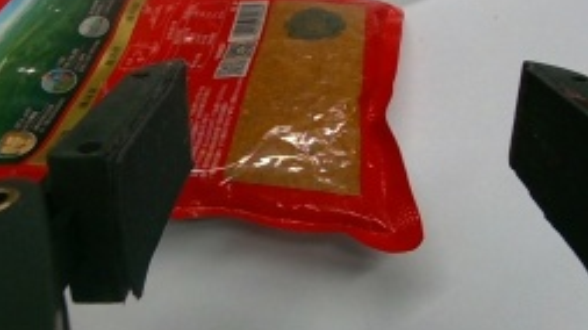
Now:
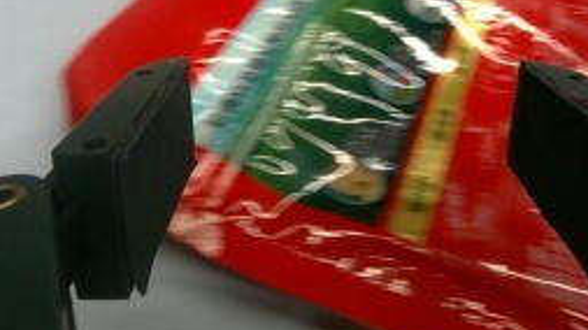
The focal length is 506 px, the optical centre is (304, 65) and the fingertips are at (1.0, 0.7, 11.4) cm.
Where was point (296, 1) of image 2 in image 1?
out of view
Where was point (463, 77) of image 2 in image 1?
[110, 66]
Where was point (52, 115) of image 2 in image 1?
out of view
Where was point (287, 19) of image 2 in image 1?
out of view
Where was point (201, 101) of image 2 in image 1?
out of view
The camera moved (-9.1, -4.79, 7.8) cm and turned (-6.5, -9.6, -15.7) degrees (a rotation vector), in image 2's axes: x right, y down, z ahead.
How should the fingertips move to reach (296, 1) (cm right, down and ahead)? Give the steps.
Same point in image 1: out of view, so can't triangulate
Depth ≈ 16.5 cm
Right of the camera = (x - centre x) · depth / focal length = (296 - 304) · 16.5 / 506 = -0.3 cm
Down from the camera = (y - centre y) · depth / focal length = (1 - 65) · 16.5 / 506 = -2.1 cm
Offset = (right, down, depth) - fingertips = (-0.3, -2.1, 16.5) - (1.0, 0.7, 11.4) = (-1.3, -2.8, 5.1) cm
Would closing now pinch that exact spot? no
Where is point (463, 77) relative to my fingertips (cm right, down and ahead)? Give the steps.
Same point in image 1: (110, 66)
Lens distortion: small
Corrected for the turn = (110, 66) rotated by (6.5, 9.6, 15.7) degrees = (214, -29)
Parallax in x = 214 - 463 = -249 px
Pixels from centre = 214 - 304 = -90 px
Depth = (focal length · move right - pixels from centre · move ahead) / parallax = (506 · (-9.1) - (-90) · 7.8) / (-249) = (-4604.6 - (-702)) / (-249) = -3902.6 / (-249) = 15.7 cm
Right of the camera = (x - centre x) · depth / focal length = (463 - 304) · 15.7 / 506 = 4.9 cm
Down from the camera = (y - centre y) · depth / focal length = (77 - 65) · 15.7 / 506 = 0.4 cm
Offset = (right, down, depth) - fingertips = (4.9, 0.4, 15.7) - (1.0, 0.7, 11.4) = (3.9, -0.3, 4.3) cm
Would closing now pinch that exact spot? no
